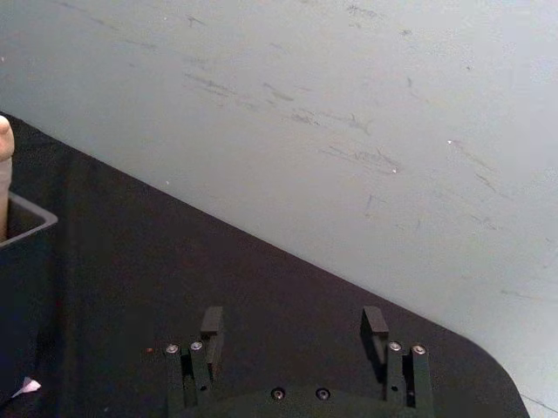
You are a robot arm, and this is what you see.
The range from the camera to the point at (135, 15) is 41 centimetres.
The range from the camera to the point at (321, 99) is 38 centimetres.
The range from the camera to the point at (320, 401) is 10 centimetres.
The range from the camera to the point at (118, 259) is 34 centimetres.
